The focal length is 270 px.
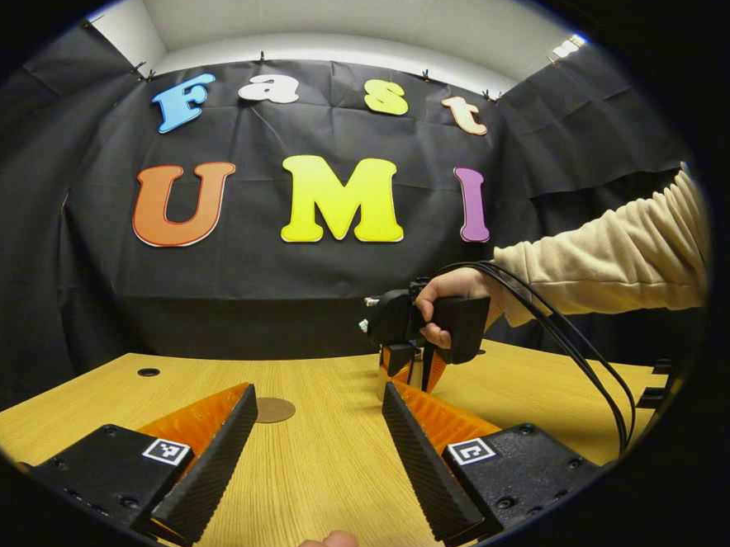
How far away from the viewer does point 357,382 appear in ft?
1.60

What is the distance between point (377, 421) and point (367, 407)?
4.9 centimetres

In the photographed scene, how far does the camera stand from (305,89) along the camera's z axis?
0.73 meters

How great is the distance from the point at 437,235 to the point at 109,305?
3.210 ft

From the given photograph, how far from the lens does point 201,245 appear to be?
1.842ft

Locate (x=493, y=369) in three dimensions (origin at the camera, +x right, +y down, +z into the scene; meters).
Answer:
(0.316, 0.251, 0.541)

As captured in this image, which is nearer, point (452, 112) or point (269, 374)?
point (269, 374)

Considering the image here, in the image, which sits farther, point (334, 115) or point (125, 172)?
point (334, 115)

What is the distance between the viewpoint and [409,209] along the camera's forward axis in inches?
30.47

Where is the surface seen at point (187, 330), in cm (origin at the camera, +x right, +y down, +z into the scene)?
(-43.6, 16.2, 53.7)

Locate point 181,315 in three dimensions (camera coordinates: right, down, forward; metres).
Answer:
(-0.450, 0.118, 0.531)

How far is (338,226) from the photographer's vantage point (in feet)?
2.27

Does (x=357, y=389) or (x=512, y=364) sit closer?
(x=357, y=389)

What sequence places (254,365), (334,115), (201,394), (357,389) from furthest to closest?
1. (334,115)
2. (254,365)
3. (357,389)
4. (201,394)

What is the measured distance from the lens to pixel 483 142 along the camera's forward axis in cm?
89.2

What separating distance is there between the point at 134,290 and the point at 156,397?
353 mm

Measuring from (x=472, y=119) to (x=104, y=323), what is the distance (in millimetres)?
1569

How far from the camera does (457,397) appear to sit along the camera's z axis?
0.41 m

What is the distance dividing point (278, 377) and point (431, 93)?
4.371 feet

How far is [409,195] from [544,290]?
24.17 inches

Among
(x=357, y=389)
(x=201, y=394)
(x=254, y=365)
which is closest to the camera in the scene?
(x=201, y=394)

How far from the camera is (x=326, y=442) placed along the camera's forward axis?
26.5 cm

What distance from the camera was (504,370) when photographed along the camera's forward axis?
52.0cm
